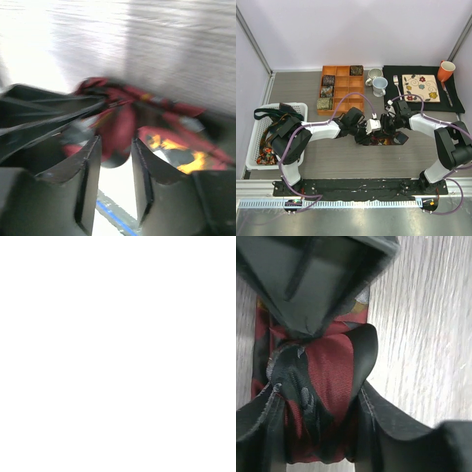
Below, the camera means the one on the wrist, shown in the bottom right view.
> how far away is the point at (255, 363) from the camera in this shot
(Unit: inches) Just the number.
6.1
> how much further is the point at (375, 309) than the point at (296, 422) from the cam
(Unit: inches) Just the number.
2.6
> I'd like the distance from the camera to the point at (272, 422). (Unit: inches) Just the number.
3.5
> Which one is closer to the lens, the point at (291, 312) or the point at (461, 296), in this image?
point at (291, 312)
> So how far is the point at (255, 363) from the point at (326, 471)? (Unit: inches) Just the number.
3.1
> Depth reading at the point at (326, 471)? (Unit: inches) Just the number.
6.6
